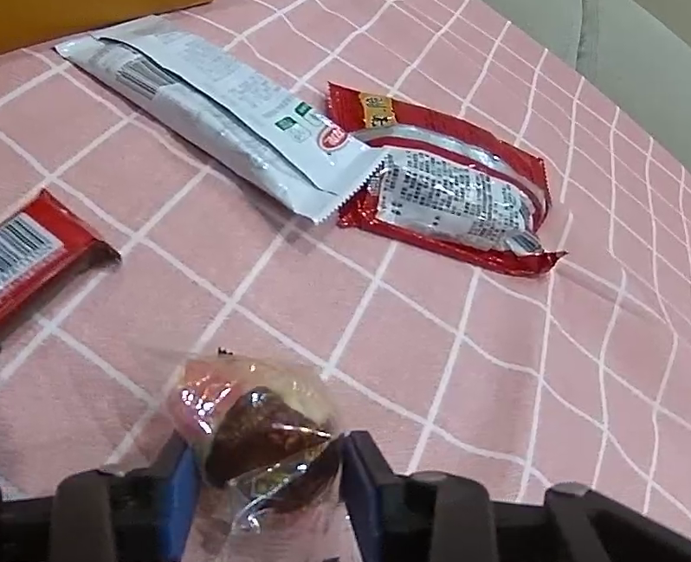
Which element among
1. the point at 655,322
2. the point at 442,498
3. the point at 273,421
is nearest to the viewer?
the point at 442,498

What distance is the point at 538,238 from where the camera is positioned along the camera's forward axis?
0.319 meters

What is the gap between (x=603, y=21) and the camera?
0.742 meters

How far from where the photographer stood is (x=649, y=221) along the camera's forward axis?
0.421m

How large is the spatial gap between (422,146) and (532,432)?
5.24 inches

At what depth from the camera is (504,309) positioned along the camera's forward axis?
279 mm

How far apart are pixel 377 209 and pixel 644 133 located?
0.371 metres

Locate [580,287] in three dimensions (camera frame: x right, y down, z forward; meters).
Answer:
(0.121, 0.003, 0.317)

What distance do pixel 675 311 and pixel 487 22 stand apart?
28.3cm

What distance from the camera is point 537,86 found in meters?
0.462

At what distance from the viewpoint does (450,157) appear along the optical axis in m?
0.290

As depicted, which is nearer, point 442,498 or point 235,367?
point 442,498

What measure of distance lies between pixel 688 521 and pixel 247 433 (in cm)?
23.4

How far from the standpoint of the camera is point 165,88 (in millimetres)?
243

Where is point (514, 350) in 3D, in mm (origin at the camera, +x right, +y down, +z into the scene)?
(71, 28, 264)

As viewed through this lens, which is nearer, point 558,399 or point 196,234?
point 196,234

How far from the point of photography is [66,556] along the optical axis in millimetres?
68
